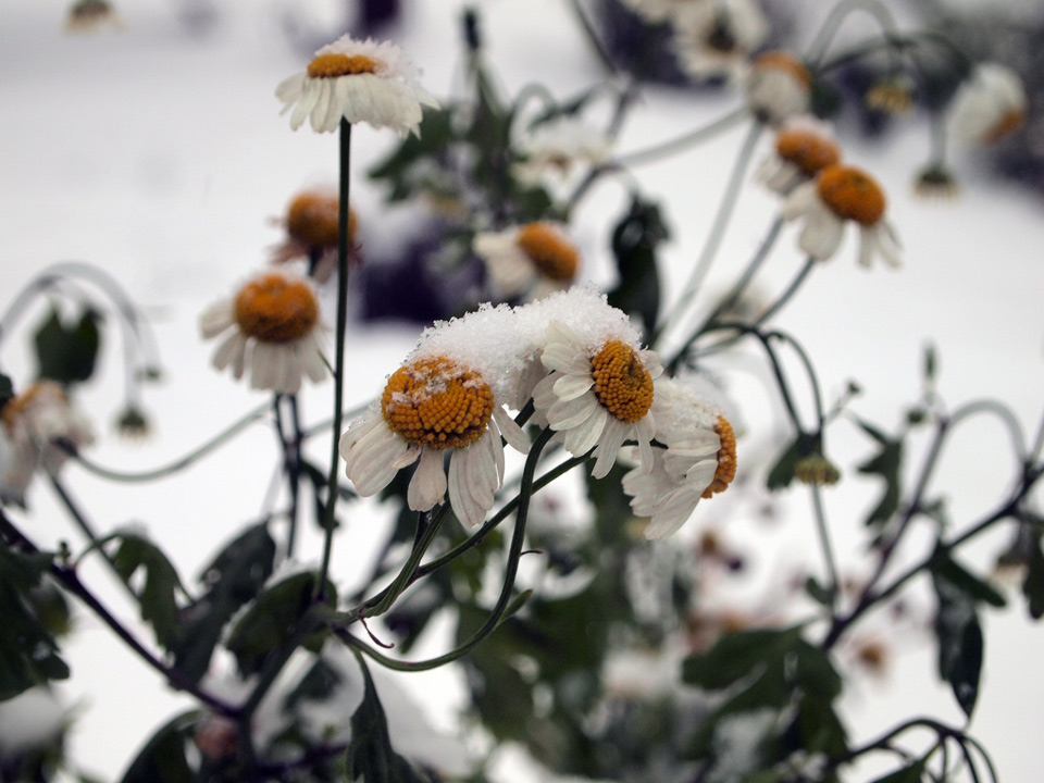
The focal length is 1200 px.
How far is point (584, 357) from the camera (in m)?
0.19
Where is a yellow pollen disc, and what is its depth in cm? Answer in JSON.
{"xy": [437, 404], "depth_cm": 19.1}
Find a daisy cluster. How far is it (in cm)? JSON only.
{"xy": [562, 396], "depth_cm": 18.7}
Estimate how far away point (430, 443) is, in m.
0.19
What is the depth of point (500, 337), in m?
0.20
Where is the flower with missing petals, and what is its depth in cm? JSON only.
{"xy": [356, 89], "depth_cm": 21.2}
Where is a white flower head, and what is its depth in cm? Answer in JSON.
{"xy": [443, 419], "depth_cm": 19.1}
